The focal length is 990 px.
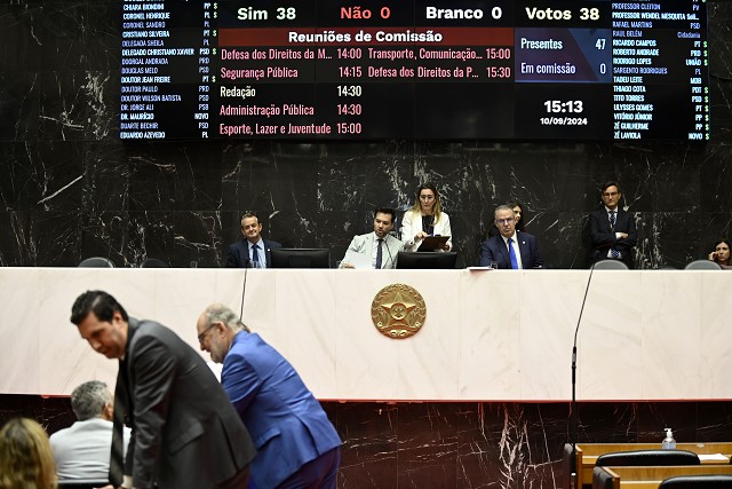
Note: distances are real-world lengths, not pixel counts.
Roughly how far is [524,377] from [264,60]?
4857 millimetres

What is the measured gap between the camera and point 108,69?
1122cm

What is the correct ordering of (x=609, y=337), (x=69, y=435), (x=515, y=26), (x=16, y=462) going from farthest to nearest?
(x=515, y=26), (x=609, y=337), (x=69, y=435), (x=16, y=462)

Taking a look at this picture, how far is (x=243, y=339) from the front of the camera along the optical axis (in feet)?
15.8

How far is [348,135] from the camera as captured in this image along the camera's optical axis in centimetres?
1064

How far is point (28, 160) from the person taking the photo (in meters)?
11.3

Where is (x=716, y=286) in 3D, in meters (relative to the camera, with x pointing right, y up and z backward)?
(2.71, -0.33, -7.65)

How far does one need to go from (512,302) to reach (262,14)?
479 cm

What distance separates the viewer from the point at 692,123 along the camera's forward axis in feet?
34.9

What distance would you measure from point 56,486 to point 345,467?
4601 mm

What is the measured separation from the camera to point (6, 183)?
1131 cm

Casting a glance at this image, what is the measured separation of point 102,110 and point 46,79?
0.77m

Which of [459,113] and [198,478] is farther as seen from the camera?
[459,113]

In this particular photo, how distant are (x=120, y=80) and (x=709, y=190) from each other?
22.0ft

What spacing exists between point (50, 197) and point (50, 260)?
719mm

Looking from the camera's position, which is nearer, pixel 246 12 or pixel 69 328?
pixel 69 328

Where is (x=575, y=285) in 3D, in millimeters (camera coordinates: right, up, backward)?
(1615, -317, -7605)

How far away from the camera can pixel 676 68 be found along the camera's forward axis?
1061 cm

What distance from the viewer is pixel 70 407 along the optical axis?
25.9 ft

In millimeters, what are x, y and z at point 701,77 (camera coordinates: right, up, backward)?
(3603, 1792, -10609)

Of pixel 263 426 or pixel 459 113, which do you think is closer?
pixel 263 426

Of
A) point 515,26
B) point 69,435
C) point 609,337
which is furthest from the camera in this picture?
point 515,26

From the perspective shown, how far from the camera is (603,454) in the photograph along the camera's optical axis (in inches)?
241
